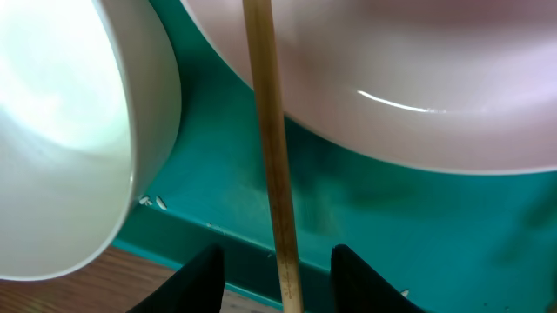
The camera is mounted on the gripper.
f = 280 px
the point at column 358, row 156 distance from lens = 4.2 inches
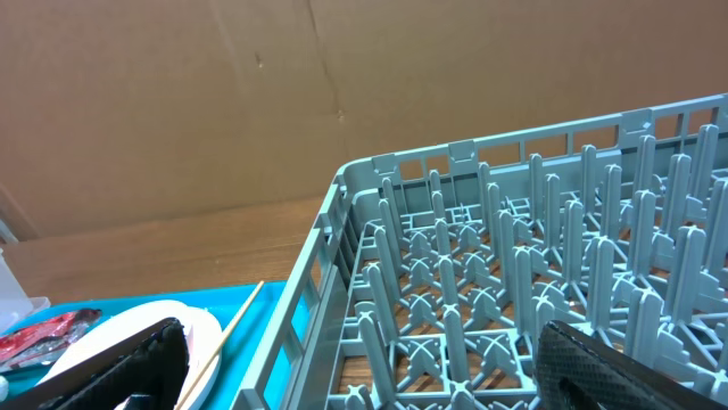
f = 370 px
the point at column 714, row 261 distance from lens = 10.9 inches
